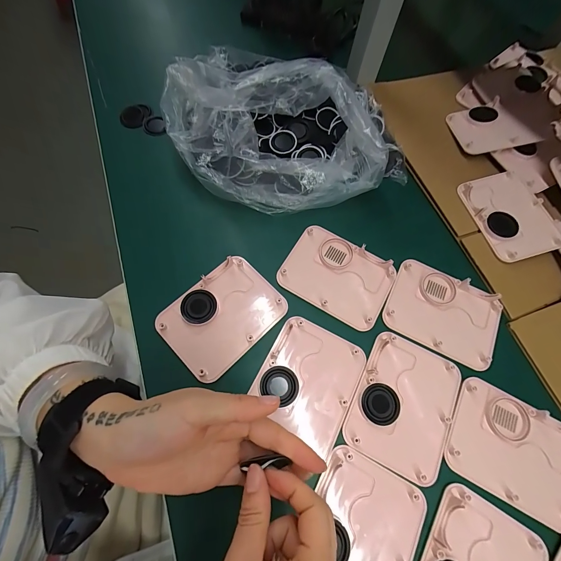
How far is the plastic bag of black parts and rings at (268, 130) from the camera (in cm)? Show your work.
Edges: (164, 120), (402, 152)
Real size ≈ 31.2 cm
Size in the image = √((402 - 164)² + (152 - 120)²) = 240 px
Focal length ≈ 290 px
Distance = focal length · real size / size in the image = 290 · 31.2 / 240 = 37.7 cm
